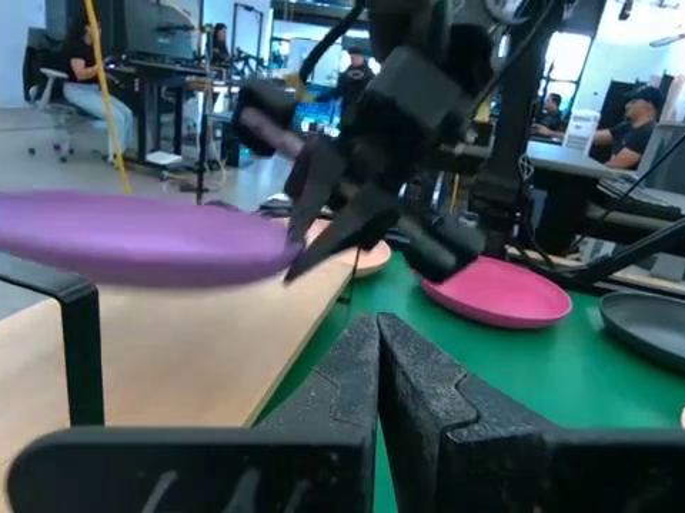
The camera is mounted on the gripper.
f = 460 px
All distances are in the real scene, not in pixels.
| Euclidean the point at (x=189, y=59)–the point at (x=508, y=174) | 3.62 m. |
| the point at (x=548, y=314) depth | 0.55 m. |
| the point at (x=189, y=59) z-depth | 3.64 m. |
